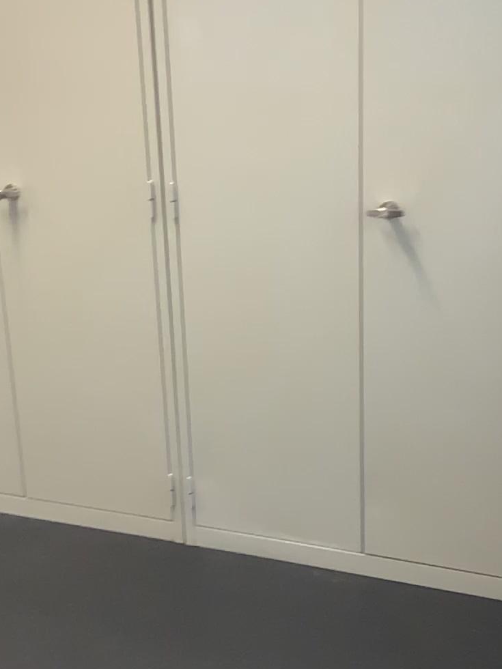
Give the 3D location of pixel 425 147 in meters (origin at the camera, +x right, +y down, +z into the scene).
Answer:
(0.38, -0.41, 2.38)

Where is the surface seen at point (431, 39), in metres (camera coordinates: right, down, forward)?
(0.38, -0.62, 2.30)

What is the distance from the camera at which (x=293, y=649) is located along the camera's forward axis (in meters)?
2.51

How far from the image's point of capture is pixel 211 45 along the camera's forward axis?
2.48m

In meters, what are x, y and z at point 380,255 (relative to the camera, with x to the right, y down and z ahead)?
(0.30, -0.18, 2.50)

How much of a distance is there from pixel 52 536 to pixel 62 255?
0.80 m

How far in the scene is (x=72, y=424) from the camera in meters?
2.98

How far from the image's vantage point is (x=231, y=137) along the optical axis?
8.33ft

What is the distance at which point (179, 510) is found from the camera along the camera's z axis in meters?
2.94

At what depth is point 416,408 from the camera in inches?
102

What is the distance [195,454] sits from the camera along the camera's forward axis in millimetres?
2867

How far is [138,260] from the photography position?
2.74 metres

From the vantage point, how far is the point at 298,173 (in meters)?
2.51
